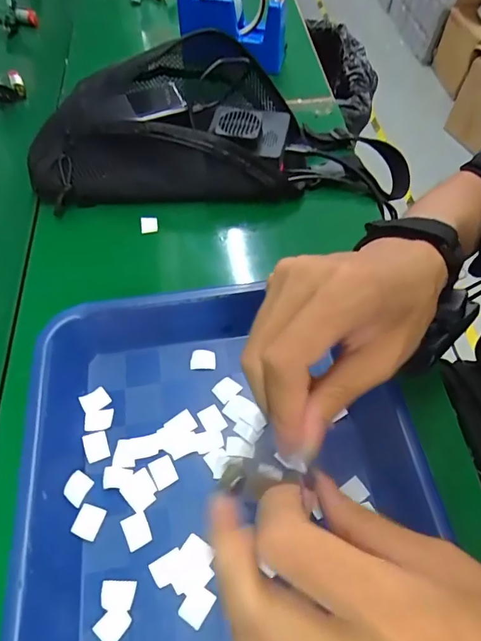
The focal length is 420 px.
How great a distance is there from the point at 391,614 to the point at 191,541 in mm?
177

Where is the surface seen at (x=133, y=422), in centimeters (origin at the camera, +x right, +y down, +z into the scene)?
(-7.9, 7.6, 30.8)

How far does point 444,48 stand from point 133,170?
2.263m

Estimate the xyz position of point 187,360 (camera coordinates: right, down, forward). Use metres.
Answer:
(-0.042, 0.032, 0.335)

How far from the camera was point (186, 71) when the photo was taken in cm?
49.8

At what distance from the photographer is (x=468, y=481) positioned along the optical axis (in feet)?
1.077

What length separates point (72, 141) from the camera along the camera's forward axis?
413 millimetres

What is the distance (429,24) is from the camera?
6.743 ft

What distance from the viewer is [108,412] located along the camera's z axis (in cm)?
31.2

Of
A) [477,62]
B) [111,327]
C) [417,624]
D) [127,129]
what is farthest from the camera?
[477,62]

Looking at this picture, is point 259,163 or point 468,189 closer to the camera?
point 468,189

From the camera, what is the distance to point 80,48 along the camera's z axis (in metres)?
0.720

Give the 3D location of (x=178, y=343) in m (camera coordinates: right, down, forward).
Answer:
(-0.050, 0.019, 0.342)

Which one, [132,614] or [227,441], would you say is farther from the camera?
[227,441]

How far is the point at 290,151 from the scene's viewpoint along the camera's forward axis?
1.475 ft

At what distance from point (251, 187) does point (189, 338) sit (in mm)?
176

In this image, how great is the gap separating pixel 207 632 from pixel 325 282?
0.212m

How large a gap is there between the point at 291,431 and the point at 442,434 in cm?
23.5

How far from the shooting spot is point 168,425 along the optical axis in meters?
0.303

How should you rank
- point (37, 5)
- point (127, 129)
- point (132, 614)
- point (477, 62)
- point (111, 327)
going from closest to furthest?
point (132, 614) < point (111, 327) < point (127, 129) < point (37, 5) < point (477, 62)

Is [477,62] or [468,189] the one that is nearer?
[468,189]

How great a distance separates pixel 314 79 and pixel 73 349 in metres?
0.564

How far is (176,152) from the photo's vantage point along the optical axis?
1.341 ft
